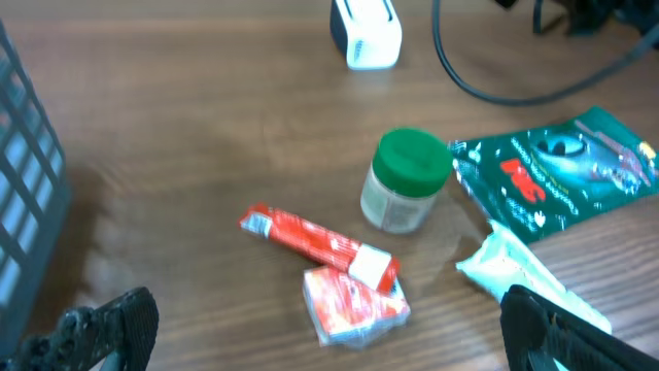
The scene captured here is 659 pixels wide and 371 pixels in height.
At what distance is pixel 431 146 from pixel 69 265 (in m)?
0.320

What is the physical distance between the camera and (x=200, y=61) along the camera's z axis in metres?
0.485

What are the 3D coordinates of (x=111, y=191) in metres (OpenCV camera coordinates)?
(-0.213, 0.005, 0.322)

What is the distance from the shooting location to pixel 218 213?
32.0 centimetres

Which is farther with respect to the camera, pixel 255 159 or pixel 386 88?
pixel 386 88

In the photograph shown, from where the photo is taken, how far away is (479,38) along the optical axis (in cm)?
64.9

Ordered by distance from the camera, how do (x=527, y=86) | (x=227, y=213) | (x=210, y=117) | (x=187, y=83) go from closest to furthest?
1. (x=227, y=213)
2. (x=210, y=117)
3. (x=187, y=83)
4. (x=527, y=86)

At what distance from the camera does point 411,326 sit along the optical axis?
274mm

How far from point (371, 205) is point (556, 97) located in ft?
1.420

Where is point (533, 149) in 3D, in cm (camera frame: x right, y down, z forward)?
(25.4, -4.5, 41.5)

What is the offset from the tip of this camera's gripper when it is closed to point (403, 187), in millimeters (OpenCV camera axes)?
(60, -33, 180)

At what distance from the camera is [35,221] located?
0.789 ft

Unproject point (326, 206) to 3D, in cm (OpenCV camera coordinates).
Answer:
(-0.4, 2.1, 34.3)

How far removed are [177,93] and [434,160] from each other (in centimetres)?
33.7

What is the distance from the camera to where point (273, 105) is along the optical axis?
1.435 feet

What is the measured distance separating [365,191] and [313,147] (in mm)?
105

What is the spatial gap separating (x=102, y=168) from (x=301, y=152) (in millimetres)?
207

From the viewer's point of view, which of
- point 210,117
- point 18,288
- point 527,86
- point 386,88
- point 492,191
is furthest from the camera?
point 527,86

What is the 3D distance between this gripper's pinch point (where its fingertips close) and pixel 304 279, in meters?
0.177

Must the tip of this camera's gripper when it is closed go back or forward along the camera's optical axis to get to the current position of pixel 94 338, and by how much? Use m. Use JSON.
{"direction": "back", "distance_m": 0.025}

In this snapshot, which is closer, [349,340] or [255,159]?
[349,340]

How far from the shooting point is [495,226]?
0.309m

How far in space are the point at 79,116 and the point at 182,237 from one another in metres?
0.217

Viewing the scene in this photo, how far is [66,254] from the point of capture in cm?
27.7

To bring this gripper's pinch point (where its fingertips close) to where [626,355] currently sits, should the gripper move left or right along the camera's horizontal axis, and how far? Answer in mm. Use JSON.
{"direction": "right", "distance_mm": 56}

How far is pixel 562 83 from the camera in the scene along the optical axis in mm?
573

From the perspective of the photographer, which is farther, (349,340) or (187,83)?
(187,83)
